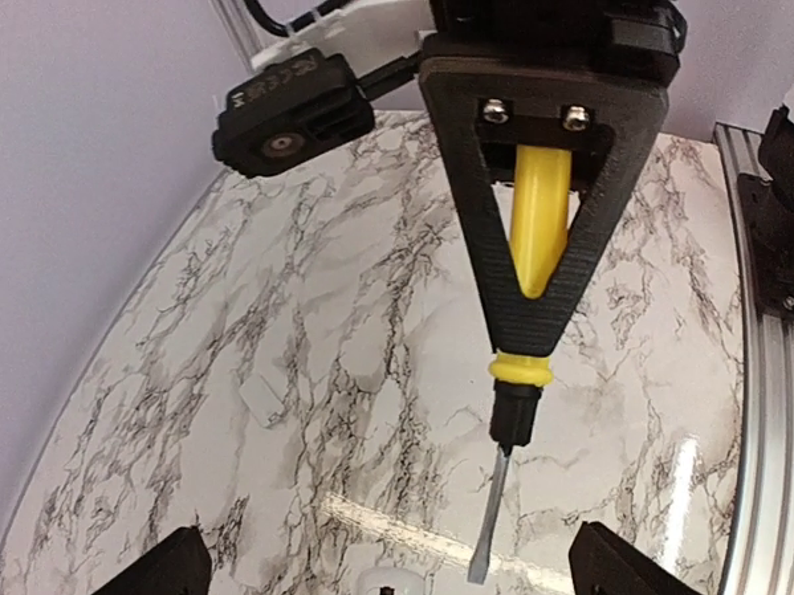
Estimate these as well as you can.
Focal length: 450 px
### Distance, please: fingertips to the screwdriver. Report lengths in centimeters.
roughly 10.6 centimetres

